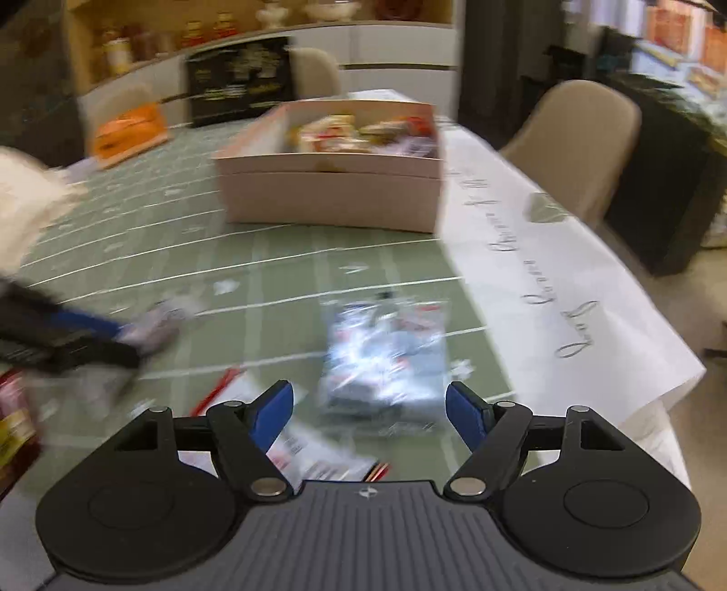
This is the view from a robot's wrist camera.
**Question:** does the camera sit more than 10 centimetres from the blue snack bag at [384, 359]
Options: Yes | No
**Answer:** Yes

**Question:** does the camera sit more than 8 centimetres from the spot at [561, 362]
Options: Yes | No
**Answer:** Yes

**Question:** does the camera sit more than 30 centimetres from the spot at [94, 171]
Options: No | Yes
**Answer:** Yes

**Question:** does the camera sit more than 15 centimetres from the spot at [147, 256]
Options: No | Yes
**Answer:** Yes

